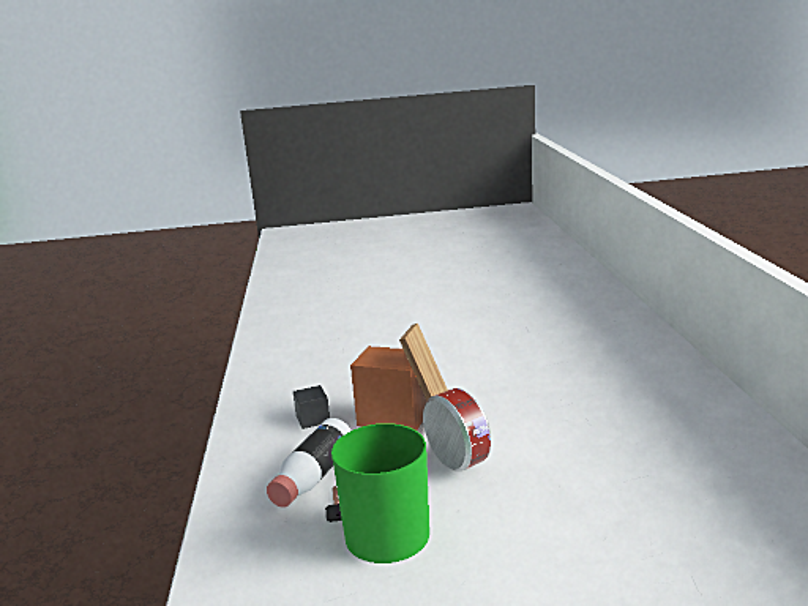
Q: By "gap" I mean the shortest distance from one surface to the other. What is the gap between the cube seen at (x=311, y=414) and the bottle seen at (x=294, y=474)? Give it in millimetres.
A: 52 mm
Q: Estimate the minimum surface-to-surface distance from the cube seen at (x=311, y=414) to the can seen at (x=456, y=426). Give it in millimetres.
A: 141 mm
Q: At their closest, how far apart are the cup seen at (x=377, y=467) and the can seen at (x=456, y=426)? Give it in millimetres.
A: 69 mm
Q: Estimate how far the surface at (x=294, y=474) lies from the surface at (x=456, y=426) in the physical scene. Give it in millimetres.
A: 174 mm
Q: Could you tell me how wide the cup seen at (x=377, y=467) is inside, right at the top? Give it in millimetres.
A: 84 mm
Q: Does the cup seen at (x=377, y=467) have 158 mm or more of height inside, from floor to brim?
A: No
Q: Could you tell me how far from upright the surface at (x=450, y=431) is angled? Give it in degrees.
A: 0 deg
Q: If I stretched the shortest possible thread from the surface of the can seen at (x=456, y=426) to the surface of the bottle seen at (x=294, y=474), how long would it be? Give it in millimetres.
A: 83 mm
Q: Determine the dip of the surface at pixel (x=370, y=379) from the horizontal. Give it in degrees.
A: 90 deg
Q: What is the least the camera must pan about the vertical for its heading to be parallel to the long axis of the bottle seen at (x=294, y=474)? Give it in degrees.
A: 26 deg
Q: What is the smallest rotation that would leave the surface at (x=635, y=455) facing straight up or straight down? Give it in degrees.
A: 0 deg
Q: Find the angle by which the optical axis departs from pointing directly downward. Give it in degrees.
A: 69 deg
